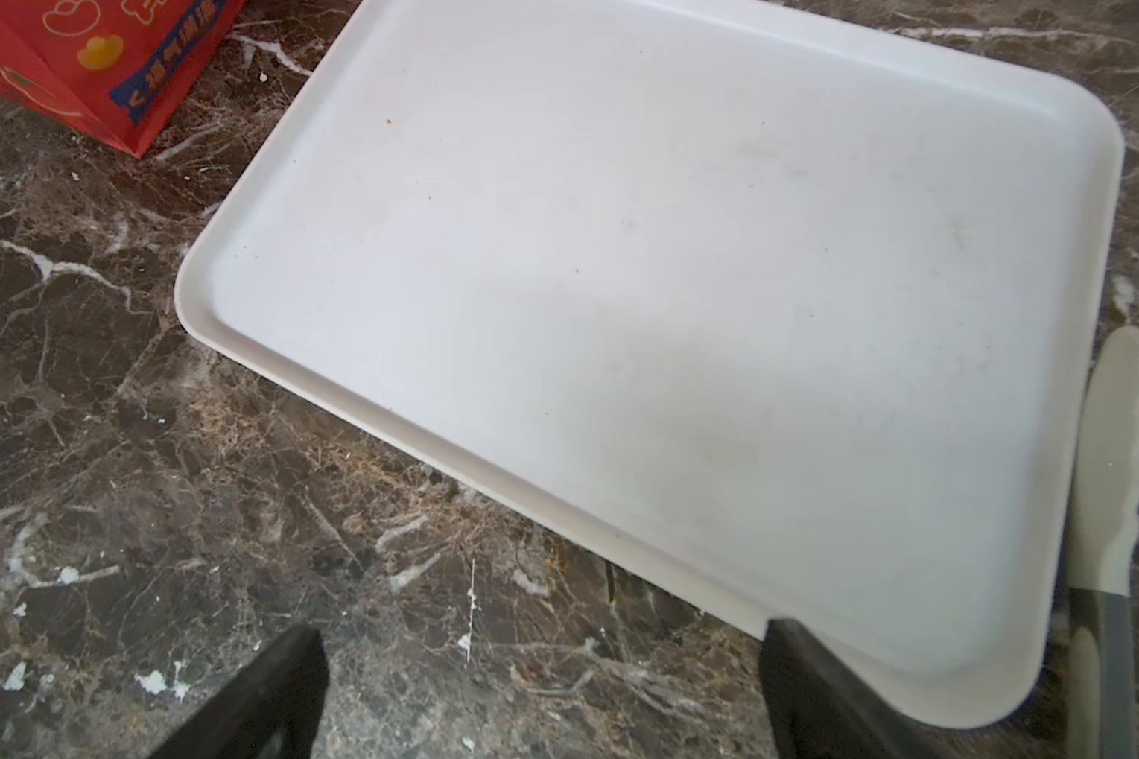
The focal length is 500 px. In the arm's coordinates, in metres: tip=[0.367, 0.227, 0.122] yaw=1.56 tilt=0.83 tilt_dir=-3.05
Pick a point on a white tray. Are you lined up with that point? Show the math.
White tray: at (676, 249)
Where the gripper would land, going straight down: (571, 606)
Gap right in the image ≈ 0.053 m
Gap up in the image ≈ 0.144 m
Image right, in the arm's axes = (cos(yaw), sin(yaw)) = (cos(1.56), sin(1.56)) = (0.011, 1.000)
Image up, in the arm's axes = (-sin(yaw), cos(yaw)) = (-1.000, 0.011)
Move = gap right × image right + gap up × image up = 0.053 × (0.011, 1.000) + 0.144 × (-1.000, 0.011) = (-0.143, 0.055) m
Goal = tip + move = (0.367, 0.227) + (-0.143, 0.055) = (0.224, 0.282) m
Distance to move = √((-0.143)² + 0.055²) = 0.153 m
Lined up (within 0.02 m)? 0.153 ≥ 0.02, so no
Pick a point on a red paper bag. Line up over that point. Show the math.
Red paper bag: at (85, 16)
Where the gripper would land, going straight down: (571, 606)
Gap right in the image ≈ -0.228 m
Gap up in the image ≈ 0.251 m
Image right, in the arm's axes = (cos(yaw), sin(yaw)) = (cos(1.56), sin(1.56)) = (0.011, 1.000)
Image up, in the arm's axes = (-sin(yaw), cos(yaw)) = (-1.000, 0.011)
Move = gap right × image right + gap up × image up = -0.228 × (0.011, 1.000) + 0.251 × (-1.000, 0.011) = (-0.254, -0.225) m
Goal = tip + move = (0.367, 0.227) + (-0.254, -0.225) = (0.113, 0.002) m
Distance to move = √((-0.254)² + (-0.225)²) = 0.339 m
Already lined up (within 0.02 m)? 0.339 ≥ 0.02, so no
